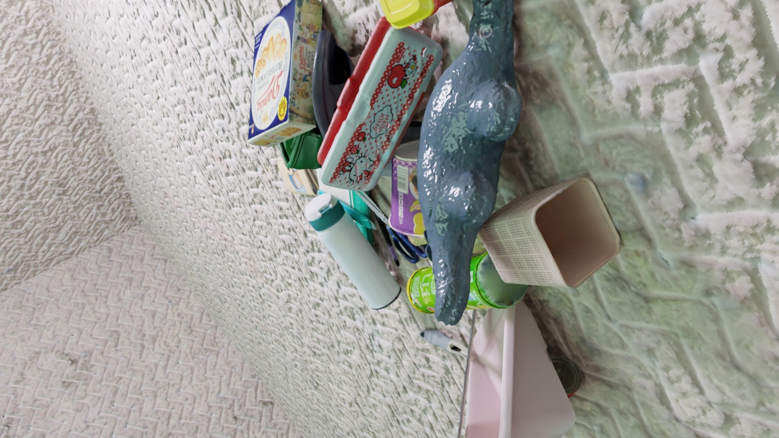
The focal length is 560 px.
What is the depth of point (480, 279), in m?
0.71
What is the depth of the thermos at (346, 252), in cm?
97.0
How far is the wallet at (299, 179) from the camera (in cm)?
111.3
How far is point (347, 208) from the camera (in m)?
0.97
